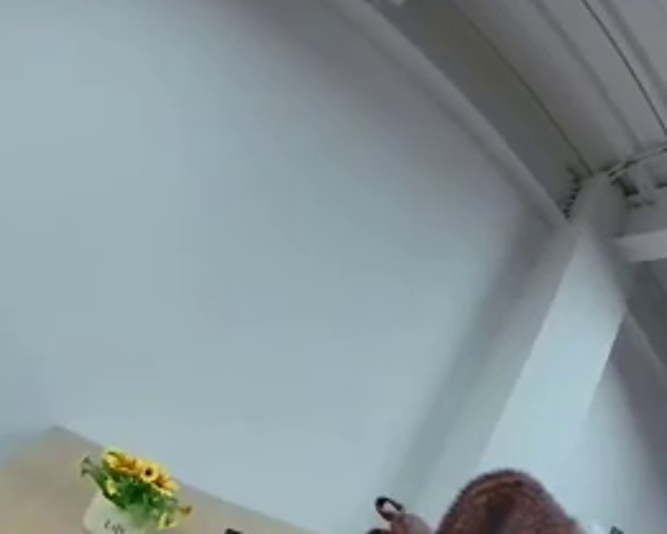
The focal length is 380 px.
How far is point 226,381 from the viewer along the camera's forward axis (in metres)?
1.208

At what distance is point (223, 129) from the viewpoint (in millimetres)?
1370

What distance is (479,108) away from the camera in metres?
1.647

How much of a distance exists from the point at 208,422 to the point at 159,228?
61.4 cm

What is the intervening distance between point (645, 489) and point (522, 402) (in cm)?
183.4

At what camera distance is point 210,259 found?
127.7cm

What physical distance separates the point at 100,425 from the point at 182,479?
0.977 ft

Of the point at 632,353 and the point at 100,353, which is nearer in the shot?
the point at 100,353

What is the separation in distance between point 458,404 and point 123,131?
5.084 ft

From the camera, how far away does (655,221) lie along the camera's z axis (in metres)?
1.509

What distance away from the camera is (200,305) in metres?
1.237

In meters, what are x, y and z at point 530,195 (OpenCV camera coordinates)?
(0.900, -0.388, 1.759)

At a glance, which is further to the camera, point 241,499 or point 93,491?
point 241,499

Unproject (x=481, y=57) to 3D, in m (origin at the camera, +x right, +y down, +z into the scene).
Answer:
(0.605, -0.989, 1.715)

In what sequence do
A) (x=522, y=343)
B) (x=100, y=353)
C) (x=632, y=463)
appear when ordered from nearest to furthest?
1. (x=100, y=353)
2. (x=522, y=343)
3. (x=632, y=463)

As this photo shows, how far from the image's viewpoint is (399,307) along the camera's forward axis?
1457mm

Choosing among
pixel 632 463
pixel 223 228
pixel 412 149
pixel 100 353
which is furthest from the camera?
pixel 632 463

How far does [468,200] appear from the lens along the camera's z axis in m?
1.657

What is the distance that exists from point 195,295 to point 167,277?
101 millimetres

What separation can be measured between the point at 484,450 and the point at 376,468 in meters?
0.420

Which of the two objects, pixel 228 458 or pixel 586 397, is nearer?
pixel 228 458

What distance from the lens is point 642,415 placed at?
192.5 centimetres

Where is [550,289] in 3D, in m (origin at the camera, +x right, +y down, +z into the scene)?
(0.922, 0.051, 1.527)
